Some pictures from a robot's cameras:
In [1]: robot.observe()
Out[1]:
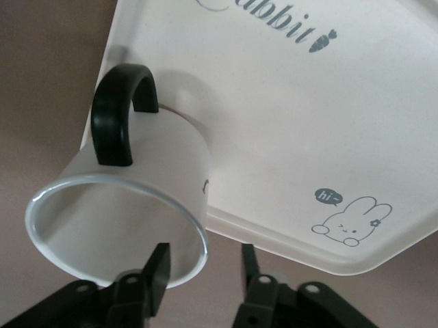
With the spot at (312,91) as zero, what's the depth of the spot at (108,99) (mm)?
-63 mm

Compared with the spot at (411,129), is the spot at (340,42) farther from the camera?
no

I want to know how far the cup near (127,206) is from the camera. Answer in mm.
205 mm

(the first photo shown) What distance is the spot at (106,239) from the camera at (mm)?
181 mm

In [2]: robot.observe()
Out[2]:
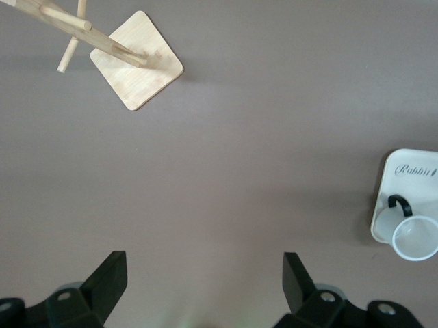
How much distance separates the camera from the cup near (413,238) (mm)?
584 mm

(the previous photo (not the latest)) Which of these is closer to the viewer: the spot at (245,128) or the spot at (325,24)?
the spot at (325,24)

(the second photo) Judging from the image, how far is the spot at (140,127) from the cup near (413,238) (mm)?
669 mm

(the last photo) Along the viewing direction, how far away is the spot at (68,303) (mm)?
102 mm

